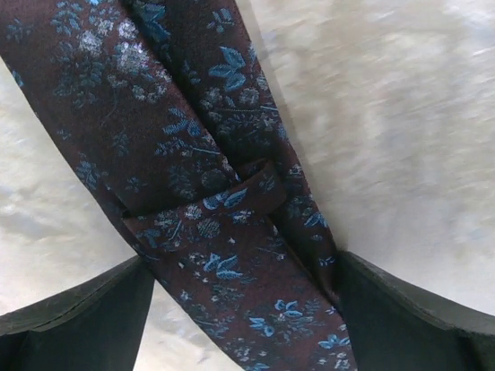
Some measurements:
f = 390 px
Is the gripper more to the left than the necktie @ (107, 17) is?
nope
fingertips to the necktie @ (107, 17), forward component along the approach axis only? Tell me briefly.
0.7 cm from the fingertips.
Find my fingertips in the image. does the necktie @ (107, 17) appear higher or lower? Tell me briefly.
The necktie @ (107, 17) is higher in the image.
